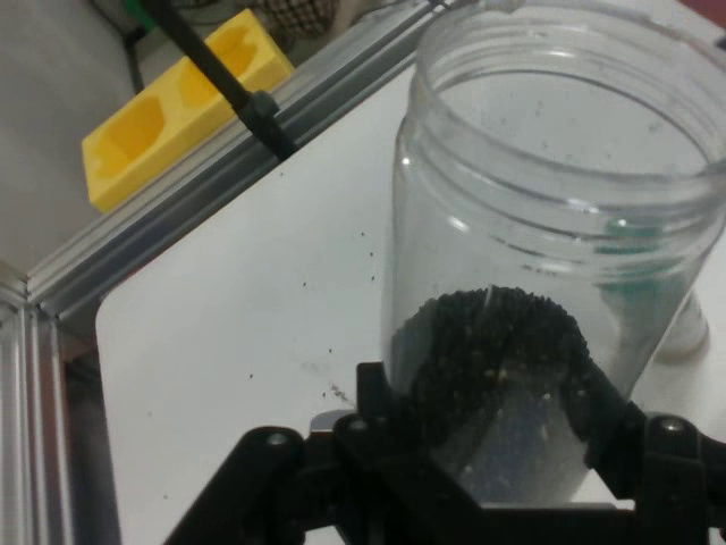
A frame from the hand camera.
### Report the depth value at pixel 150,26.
90.7 inches

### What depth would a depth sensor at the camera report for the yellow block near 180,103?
34.8 inches

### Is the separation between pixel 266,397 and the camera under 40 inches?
Yes

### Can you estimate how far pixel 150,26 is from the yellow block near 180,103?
63.5 inches

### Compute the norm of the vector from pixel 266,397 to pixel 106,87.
60.3 inches

